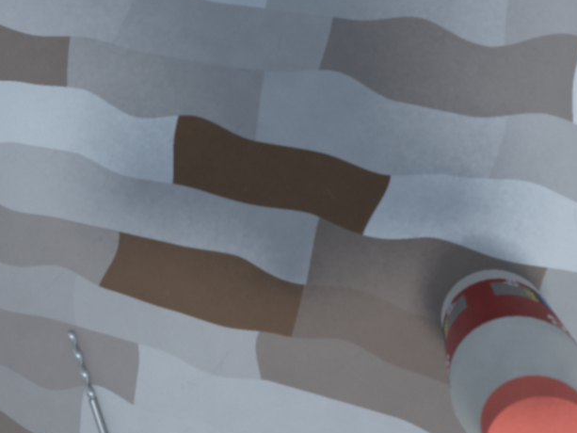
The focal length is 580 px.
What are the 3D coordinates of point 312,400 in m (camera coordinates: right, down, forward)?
(0.011, 0.088, 0.276)

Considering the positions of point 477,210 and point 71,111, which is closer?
point 477,210

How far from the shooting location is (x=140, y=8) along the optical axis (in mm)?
265

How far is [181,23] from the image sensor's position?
262 millimetres

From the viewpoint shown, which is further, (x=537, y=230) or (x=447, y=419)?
(x=447, y=419)

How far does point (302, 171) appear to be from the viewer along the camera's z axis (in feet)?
0.85

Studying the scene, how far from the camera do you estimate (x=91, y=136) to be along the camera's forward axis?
28.0cm

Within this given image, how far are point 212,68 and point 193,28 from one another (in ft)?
0.06

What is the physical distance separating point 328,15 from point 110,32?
0.10 metres

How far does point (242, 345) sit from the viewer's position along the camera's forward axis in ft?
0.92

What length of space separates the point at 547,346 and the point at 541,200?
0.287 feet

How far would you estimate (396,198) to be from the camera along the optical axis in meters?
0.25

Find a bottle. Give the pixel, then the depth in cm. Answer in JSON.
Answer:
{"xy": [512, 361], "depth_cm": 16.8}

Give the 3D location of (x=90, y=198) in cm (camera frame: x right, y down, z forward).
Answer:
(-9.7, -0.9, 28.5)

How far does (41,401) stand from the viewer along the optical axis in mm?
309

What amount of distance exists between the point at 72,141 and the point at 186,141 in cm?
6.0

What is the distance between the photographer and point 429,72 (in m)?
0.24
